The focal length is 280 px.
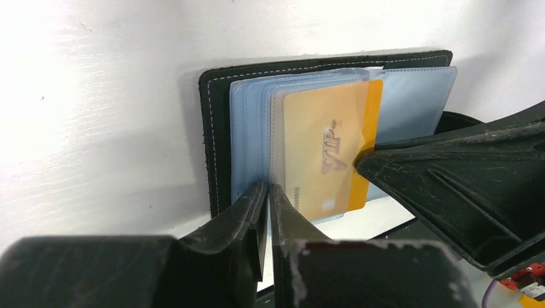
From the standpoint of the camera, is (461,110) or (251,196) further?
(461,110)

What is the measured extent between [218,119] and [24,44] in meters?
0.068

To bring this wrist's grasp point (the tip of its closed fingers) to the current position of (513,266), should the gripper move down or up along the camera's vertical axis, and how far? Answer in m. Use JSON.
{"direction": "down", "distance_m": 0.034}

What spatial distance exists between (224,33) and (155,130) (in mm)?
50

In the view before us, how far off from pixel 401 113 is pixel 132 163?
14.6 cm

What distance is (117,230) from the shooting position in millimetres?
135

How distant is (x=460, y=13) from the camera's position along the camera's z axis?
0.539ft

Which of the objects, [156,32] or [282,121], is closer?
[156,32]

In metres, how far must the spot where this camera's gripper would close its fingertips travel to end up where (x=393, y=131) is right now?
0.086

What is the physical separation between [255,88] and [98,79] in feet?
0.196

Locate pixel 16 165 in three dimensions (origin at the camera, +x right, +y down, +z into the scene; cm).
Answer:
(-9.7, 0.3, 10.3)

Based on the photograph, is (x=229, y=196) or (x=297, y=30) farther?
(x=229, y=196)

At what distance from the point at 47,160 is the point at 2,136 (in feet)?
0.049

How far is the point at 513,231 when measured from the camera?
13.1 centimetres

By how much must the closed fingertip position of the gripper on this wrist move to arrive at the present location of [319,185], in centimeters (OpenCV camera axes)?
(2.9, 0.0, 1.2)

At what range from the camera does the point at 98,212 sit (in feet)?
0.413

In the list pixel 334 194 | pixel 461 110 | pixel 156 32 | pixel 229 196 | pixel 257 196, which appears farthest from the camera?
pixel 461 110

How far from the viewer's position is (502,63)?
0.206 metres

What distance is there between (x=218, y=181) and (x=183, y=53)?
0.062 metres

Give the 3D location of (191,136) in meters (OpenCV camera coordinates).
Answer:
(-0.039, -0.010, 0.128)

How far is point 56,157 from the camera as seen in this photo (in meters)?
0.108

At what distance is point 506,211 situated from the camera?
13.1 cm

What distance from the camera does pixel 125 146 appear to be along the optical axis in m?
0.117

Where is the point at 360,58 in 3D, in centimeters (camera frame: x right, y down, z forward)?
(4.5, -5.3, 14.7)

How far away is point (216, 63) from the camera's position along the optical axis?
117 millimetres

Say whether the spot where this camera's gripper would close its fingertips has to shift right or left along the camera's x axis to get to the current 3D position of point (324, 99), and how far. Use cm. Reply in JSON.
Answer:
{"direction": "right", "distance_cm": 2.8}

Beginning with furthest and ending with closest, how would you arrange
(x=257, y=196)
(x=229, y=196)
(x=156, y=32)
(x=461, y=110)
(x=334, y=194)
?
(x=461, y=110), (x=334, y=194), (x=229, y=196), (x=257, y=196), (x=156, y=32)
